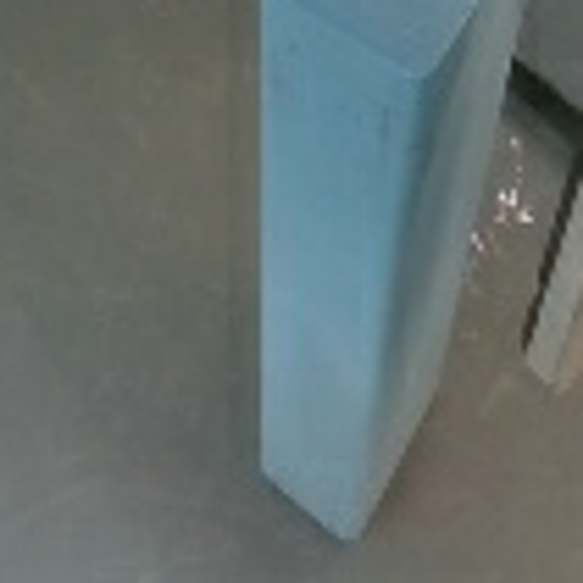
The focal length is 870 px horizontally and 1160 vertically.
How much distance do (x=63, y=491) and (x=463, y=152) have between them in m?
0.106

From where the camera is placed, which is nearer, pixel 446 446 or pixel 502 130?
pixel 446 446

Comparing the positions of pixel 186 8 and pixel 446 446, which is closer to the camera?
pixel 446 446

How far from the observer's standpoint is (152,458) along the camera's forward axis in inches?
7.62

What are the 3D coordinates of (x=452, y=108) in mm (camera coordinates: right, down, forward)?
(22, -19, 120)

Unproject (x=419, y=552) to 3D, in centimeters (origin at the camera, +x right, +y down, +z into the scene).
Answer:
(2.7, 4.2, 18.5)

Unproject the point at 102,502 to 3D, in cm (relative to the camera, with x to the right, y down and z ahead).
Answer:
(-4.1, 3.4, 18.8)

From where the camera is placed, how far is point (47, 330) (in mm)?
208

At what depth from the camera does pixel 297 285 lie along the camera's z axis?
14.3 centimetres

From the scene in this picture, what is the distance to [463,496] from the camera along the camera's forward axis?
7.54 inches

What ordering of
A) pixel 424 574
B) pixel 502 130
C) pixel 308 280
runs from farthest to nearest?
pixel 502 130
pixel 424 574
pixel 308 280

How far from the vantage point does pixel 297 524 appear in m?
0.187

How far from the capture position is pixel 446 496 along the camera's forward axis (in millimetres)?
191

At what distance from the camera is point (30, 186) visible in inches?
9.01

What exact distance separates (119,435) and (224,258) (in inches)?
1.75

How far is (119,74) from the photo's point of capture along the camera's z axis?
0.249 m

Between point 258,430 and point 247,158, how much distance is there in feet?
0.208

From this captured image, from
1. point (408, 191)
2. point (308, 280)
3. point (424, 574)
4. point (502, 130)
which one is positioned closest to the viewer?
point (408, 191)

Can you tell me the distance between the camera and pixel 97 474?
0.628ft

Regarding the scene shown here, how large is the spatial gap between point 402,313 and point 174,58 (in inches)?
5.37

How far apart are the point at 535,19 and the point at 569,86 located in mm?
18

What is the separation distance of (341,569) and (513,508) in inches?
1.57
